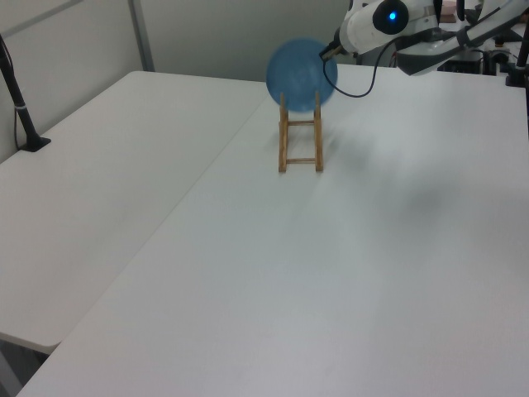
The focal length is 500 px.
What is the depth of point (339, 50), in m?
1.217
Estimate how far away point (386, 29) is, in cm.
101.0
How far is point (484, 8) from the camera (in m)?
0.957
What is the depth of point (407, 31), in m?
1.066
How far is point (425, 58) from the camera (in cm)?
106.6
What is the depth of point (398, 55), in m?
1.107
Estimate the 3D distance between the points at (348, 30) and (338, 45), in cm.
8.8
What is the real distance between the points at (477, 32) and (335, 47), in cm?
34.3
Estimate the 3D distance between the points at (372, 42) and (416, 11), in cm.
10.4
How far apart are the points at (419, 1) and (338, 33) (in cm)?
20.8
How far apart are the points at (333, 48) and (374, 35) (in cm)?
21.4
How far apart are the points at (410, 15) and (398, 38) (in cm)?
7.3
